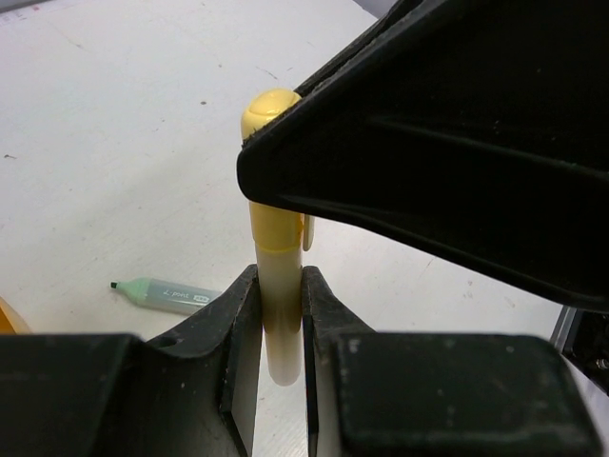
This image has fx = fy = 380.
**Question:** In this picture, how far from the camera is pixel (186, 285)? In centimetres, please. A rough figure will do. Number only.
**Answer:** 33

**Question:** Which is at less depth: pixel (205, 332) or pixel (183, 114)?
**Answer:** pixel (205, 332)

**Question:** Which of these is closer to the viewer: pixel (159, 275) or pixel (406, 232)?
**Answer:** pixel (406, 232)

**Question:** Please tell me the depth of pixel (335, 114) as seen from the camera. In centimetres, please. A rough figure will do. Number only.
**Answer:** 7

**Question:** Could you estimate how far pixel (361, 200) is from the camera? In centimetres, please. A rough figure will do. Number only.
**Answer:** 8

